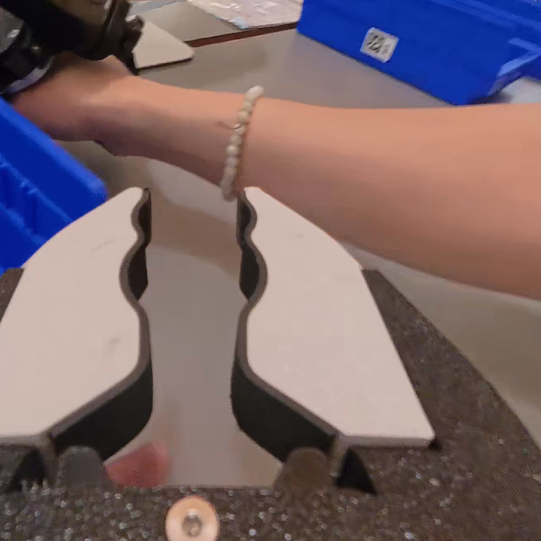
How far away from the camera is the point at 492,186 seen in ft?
0.685

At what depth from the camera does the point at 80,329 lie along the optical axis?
75mm

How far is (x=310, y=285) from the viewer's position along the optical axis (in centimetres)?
9.2

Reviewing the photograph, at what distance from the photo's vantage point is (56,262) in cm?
8.8

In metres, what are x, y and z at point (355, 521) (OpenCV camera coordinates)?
(0.009, 0.028, 0.055)

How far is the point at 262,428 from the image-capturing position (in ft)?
0.252

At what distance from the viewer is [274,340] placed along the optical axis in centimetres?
7.9

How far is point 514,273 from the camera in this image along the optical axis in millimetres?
228

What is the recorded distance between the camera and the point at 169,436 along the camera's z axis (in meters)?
0.201

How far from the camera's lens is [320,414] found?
0.069 metres
